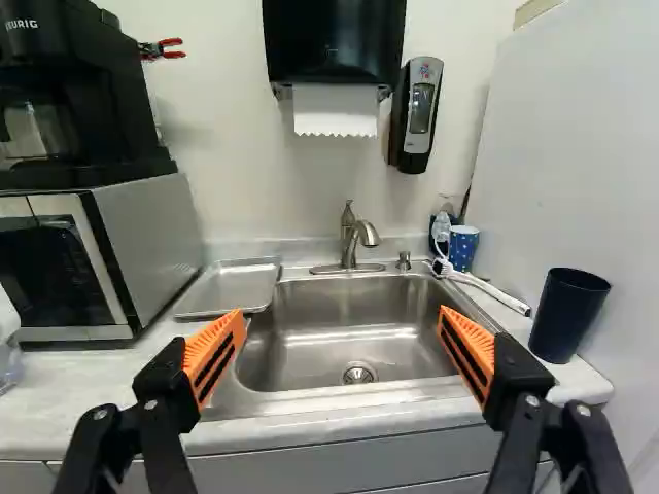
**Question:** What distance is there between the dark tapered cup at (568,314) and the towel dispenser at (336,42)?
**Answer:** 67.8cm

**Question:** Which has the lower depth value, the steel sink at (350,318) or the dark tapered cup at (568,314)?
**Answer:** the dark tapered cup

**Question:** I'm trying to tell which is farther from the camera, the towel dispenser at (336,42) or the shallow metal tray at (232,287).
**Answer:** the shallow metal tray

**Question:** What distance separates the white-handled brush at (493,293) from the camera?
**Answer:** 66.6cm

